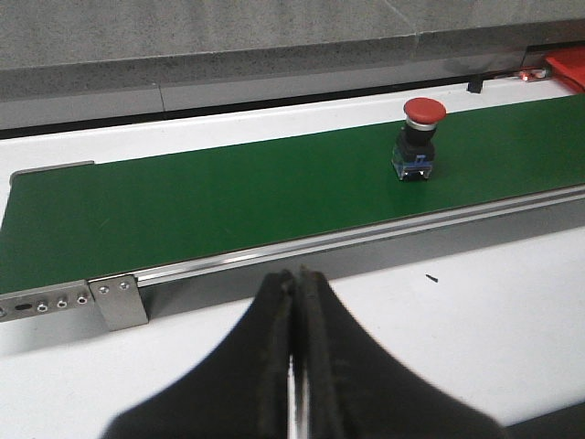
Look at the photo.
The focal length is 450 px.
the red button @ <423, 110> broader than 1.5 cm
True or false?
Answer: true
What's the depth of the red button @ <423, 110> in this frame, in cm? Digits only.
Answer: 40.7
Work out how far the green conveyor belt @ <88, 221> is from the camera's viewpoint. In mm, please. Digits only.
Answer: 397
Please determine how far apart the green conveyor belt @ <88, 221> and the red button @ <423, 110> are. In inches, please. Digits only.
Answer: 12.4
